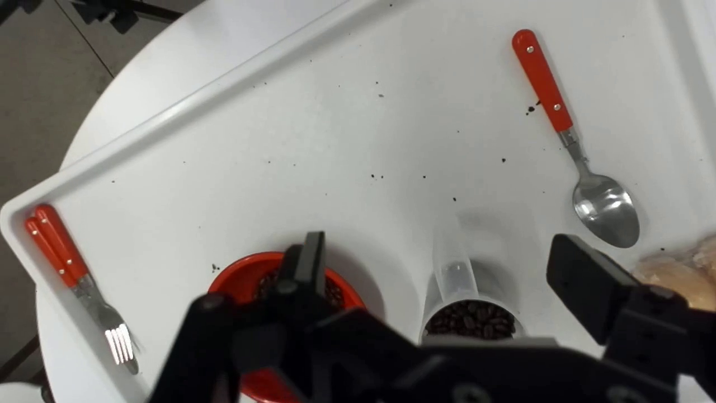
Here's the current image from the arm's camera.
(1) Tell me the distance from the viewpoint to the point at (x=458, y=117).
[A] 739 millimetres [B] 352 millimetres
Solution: [B] 352 millimetres
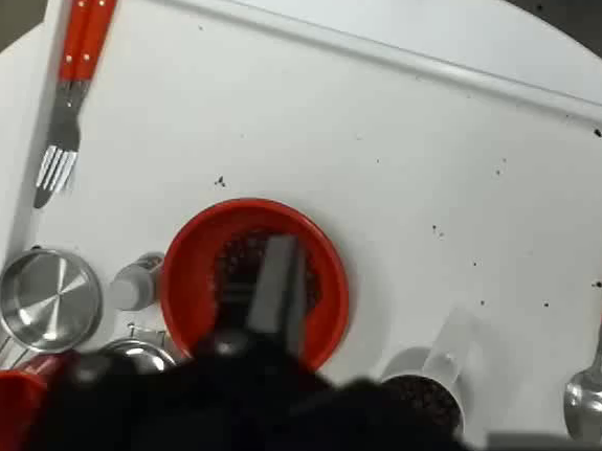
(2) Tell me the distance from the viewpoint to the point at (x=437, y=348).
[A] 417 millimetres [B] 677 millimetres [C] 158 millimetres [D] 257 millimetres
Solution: [B] 677 millimetres
